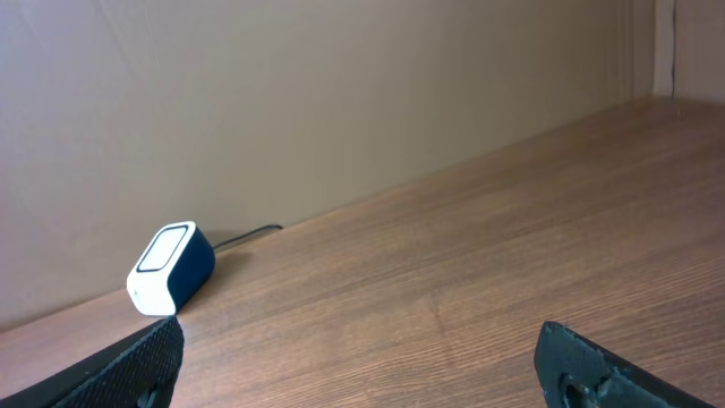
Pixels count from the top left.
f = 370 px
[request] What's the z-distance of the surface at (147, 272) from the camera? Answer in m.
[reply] ~0.518 m
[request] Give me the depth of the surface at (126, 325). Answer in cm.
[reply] ~53.6 cm
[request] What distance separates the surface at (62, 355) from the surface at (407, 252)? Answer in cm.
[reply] ~51.5 cm
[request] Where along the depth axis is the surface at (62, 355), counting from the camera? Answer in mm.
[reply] ~523 mm
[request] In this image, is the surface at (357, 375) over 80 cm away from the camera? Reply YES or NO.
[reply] NO
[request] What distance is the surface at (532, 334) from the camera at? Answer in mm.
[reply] ~293 mm
